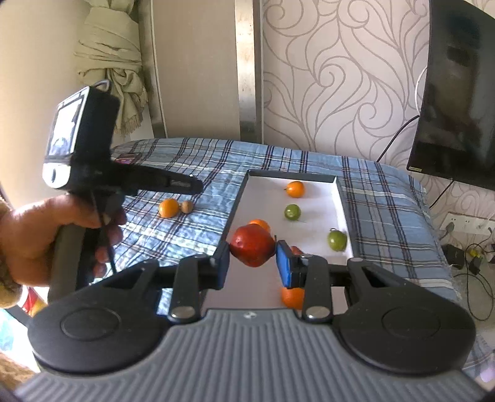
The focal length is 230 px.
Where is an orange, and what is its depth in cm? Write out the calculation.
Location: (169, 207)
Edges: (158, 208), (179, 208)
Apparent size = 179 - 158 = 21 px
True size ≈ 3.7 cm
Depth = focal length × true size / apparent size = 230 × 3.7 / 21 = 40.5 cm
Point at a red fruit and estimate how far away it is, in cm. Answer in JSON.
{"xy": [251, 245], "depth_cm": 12.8}
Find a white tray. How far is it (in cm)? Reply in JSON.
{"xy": [250, 288], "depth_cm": 26.7}
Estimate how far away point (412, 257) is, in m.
0.289
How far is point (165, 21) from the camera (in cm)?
53.2
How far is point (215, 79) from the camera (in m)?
0.611
